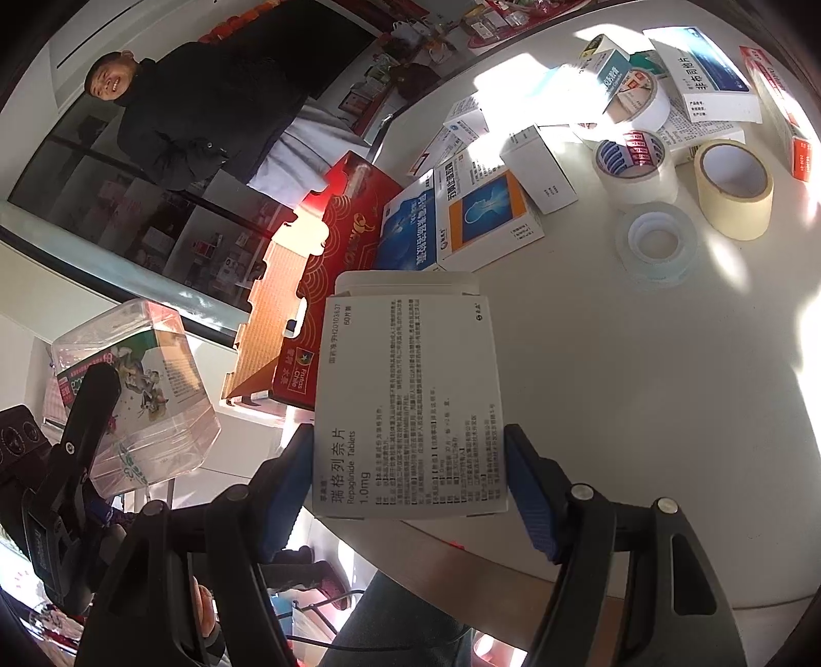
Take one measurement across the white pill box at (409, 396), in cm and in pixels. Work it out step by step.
Real span ≈ 6.1 cm
Endpoints: (316, 395), (501, 398)
Span in the image = √((501 - 316)² + (398 - 395)²) = 185 px
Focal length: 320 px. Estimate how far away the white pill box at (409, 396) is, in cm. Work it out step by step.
Distance from the camera = focal length · real span / span in the image = 320 · 6.1 / 185 = 10.6 cm
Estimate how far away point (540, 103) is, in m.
0.21
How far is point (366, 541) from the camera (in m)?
0.20
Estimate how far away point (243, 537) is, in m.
0.05
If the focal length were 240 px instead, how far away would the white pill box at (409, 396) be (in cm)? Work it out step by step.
Distance from the camera = focal length · real span / span in the image = 240 · 6.1 / 185 = 7.9 cm
